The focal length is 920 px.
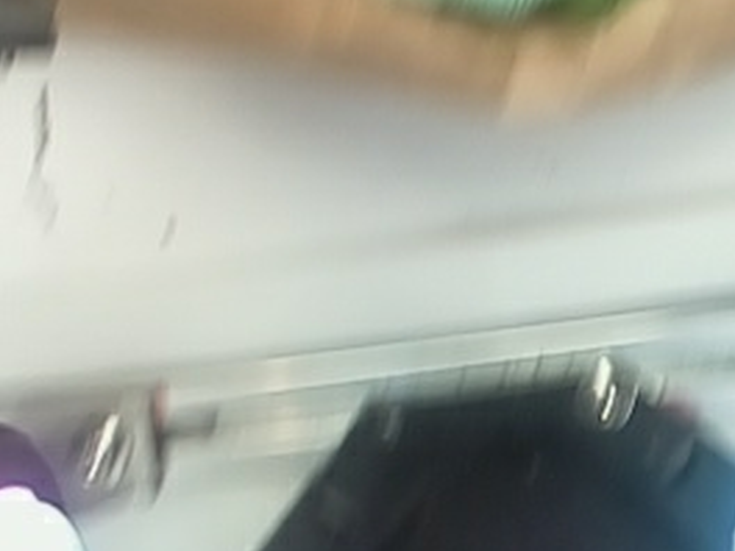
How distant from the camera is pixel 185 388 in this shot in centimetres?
25.3

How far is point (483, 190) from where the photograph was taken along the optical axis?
0.249 meters

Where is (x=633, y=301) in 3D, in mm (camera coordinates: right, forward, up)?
(72, 252, -8)

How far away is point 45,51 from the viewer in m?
0.244

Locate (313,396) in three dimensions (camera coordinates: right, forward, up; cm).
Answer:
(-1.5, 25.4, -3.3)

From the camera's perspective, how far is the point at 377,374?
253 millimetres

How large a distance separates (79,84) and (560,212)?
0.135 metres

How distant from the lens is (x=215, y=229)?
0.249 m

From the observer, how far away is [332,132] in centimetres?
24.7

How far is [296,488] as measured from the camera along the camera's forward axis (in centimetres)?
25.6

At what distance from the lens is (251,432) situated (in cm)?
25.4

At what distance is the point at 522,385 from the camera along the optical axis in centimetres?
25.4

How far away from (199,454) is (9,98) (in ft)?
0.358

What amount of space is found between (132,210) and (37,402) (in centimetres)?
5.8

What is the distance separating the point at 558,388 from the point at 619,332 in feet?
0.074

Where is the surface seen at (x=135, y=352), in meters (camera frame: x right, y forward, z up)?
(-0.063, 0.252, -0.021)
